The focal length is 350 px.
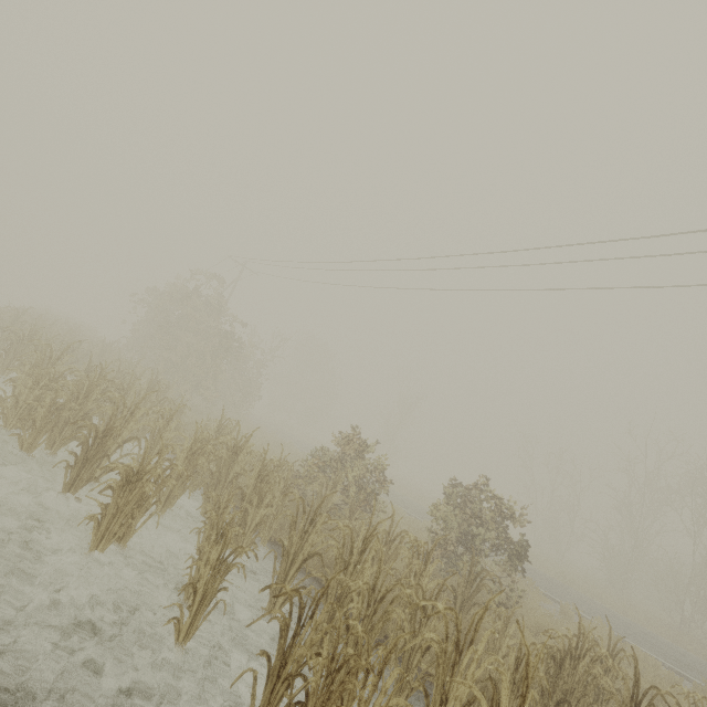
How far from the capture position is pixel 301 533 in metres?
5.17

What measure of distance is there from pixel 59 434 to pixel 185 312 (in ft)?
45.4

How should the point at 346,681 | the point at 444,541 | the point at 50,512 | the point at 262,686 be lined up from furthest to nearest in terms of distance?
the point at 444,541, the point at 50,512, the point at 262,686, the point at 346,681

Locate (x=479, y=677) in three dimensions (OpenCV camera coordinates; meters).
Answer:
(1.84, 4.71, 5.13)

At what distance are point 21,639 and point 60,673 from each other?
0.52 meters

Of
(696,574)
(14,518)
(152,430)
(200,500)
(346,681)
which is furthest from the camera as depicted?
(696,574)

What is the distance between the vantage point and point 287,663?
120 inches

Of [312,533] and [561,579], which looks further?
[561,579]

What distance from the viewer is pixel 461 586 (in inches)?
252

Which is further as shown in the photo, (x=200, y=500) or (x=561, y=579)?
(x=561, y=579)

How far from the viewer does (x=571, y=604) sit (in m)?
13.8

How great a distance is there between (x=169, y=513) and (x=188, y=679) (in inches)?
156

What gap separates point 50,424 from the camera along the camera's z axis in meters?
6.55

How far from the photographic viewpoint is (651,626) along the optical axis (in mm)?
18469

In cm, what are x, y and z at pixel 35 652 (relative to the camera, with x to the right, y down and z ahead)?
(-278, 261, 309)

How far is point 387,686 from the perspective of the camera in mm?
2844

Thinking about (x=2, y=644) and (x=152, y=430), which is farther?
(x=152, y=430)

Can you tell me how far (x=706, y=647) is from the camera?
59.8 ft

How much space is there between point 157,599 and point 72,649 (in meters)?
1.22
